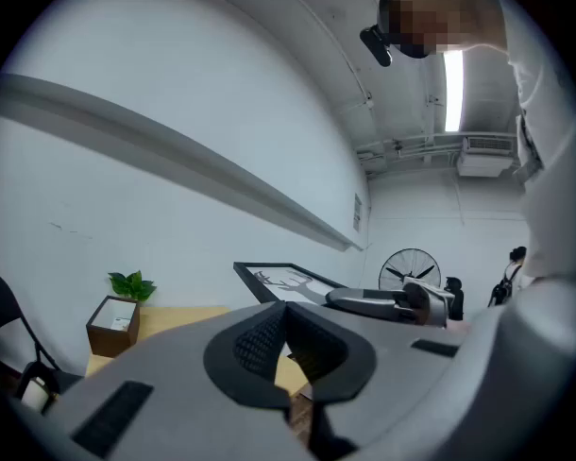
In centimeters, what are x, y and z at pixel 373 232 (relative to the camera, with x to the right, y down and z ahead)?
(175.3, 4.6, 268.2)

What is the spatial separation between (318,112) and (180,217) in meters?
1.715

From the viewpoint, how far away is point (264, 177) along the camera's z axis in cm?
79.1

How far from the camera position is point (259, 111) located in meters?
0.742

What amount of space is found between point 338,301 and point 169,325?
0.668 metres

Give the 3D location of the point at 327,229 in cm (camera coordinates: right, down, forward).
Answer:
(44.8, -1.7, 159.6)

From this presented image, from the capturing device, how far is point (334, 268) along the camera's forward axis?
1.977 metres

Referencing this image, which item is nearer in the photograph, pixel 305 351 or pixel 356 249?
pixel 305 351

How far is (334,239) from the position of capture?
6.409 ft

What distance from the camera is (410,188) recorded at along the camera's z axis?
2412 mm

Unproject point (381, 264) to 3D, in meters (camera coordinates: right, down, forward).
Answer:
(1.759, 0.642, 2.360)

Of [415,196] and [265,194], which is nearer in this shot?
[265,194]

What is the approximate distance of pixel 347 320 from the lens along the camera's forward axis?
0.074 metres

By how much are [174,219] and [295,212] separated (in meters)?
0.919

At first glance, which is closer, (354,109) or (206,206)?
(206,206)

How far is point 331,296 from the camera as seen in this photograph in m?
0.164

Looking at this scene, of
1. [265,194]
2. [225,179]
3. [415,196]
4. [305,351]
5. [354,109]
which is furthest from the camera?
[415,196]

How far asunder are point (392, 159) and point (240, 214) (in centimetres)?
315.1

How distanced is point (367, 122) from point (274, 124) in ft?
6.172

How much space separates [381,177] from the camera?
291.3 cm

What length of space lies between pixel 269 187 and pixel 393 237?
2.672 meters

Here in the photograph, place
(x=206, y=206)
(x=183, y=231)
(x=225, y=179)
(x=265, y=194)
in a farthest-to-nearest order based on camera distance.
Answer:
(x=265, y=194) > (x=225, y=179) > (x=206, y=206) > (x=183, y=231)

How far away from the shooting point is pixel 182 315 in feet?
1.684
